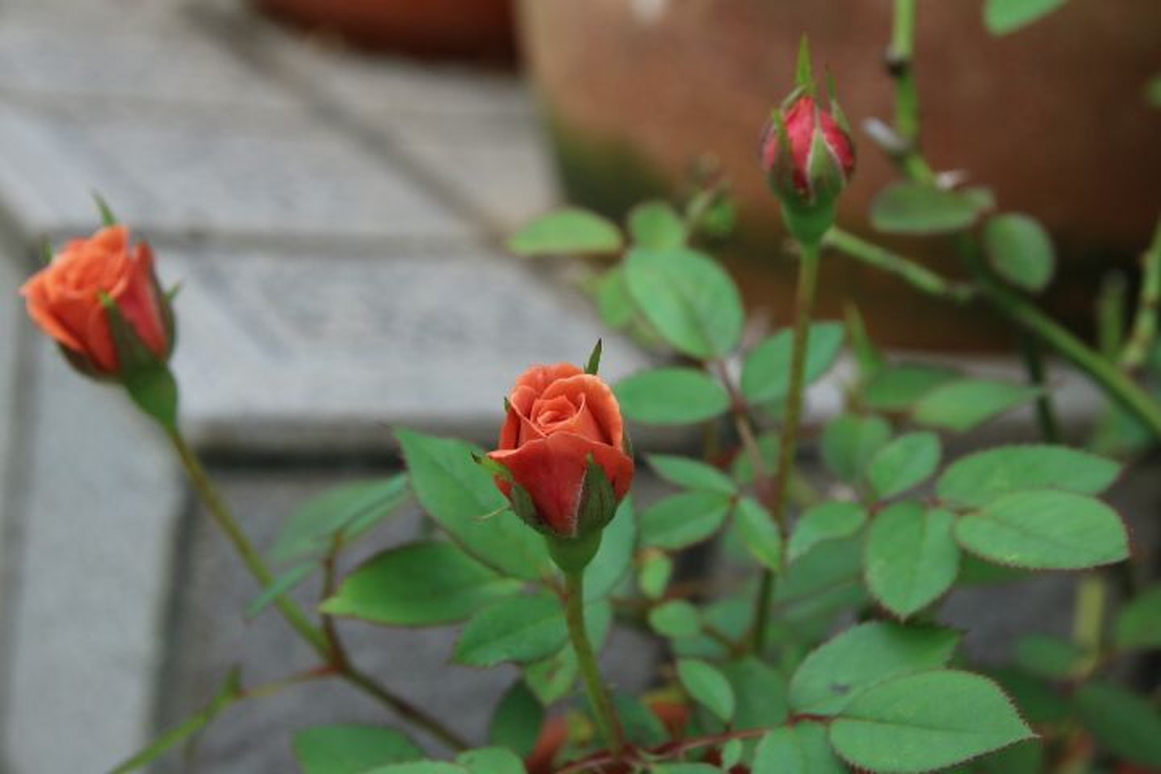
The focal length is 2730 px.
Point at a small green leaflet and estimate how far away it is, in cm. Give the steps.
Location: (418, 587)
Edge pixels: (323, 603), (518, 581)
Apparent size = √((518 - 323)² + (603 - 581)²) = 196 px
Physical size ≈ 3.3 cm
Depth = focal length · physical size / apparent size = 2730 · 3.3 / 196 = 46.0 cm
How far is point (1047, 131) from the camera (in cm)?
69.2
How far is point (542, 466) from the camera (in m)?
0.385
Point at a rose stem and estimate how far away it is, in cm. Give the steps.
Location: (789, 426)
Edge pixels: (760, 655), (811, 245)
Apparent size = √((811 - 760)² + (655 - 245)²) = 413 px
Physical size ≈ 7.0 cm
Depth = focal length · physical size / apparent size = 2730 · 7.0 / 413 = 46.3 cm
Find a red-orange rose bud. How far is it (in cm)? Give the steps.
Location: (563, 450)
Edge pixels: (555, 365), (571, 537)
Apparent size = √((571 - 555)² + (537 - 365)²) = 173 px
Physical size ≈ 2.4 cm
Depth = focal length · physical size / apparent size = 2730 · 2.4 / 173 = 37.9 cm
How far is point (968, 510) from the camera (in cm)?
45.7
